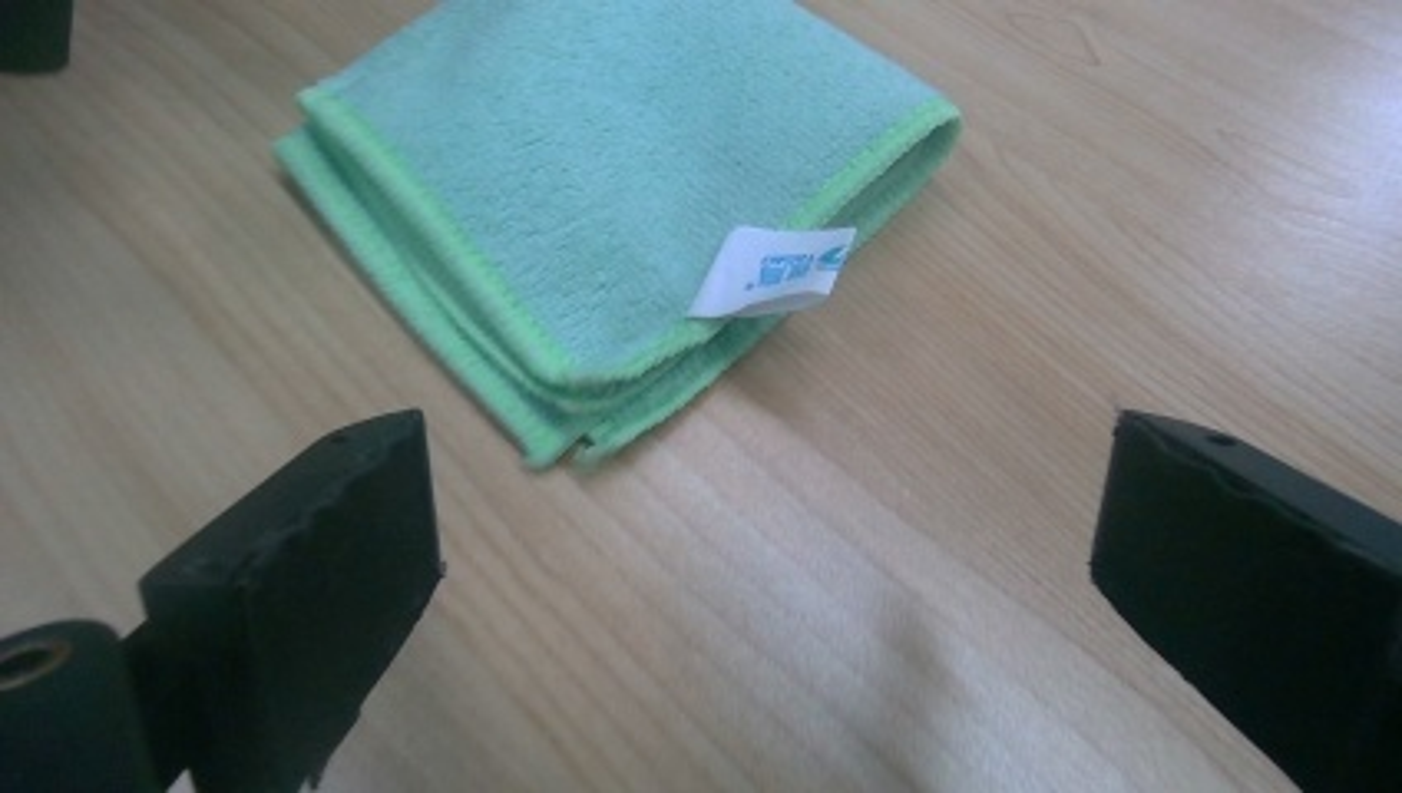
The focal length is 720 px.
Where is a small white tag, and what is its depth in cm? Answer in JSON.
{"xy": [775, 269], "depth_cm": 14.3}
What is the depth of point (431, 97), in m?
0.17
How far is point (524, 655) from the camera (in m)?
0.13
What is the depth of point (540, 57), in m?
0.17
